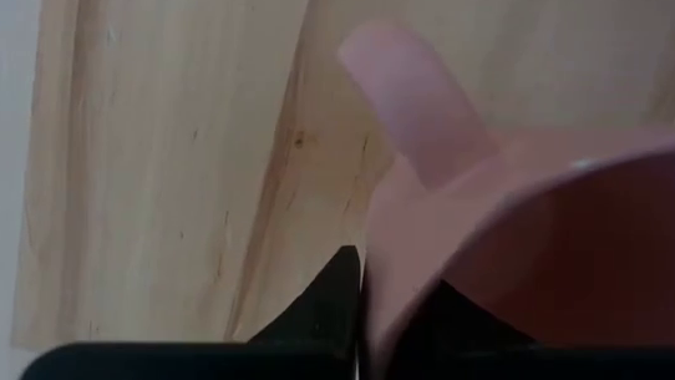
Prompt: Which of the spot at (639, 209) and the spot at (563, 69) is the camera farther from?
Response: The spot at (563, 69).

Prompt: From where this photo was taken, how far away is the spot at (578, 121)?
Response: 5.9 in.

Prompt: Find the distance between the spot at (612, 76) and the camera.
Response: 5.8 in.

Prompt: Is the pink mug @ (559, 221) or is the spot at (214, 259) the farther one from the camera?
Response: The spot at (214, 259).

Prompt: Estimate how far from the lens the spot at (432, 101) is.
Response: 5.7 in.

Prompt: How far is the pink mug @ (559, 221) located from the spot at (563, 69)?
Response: 2.2 in.

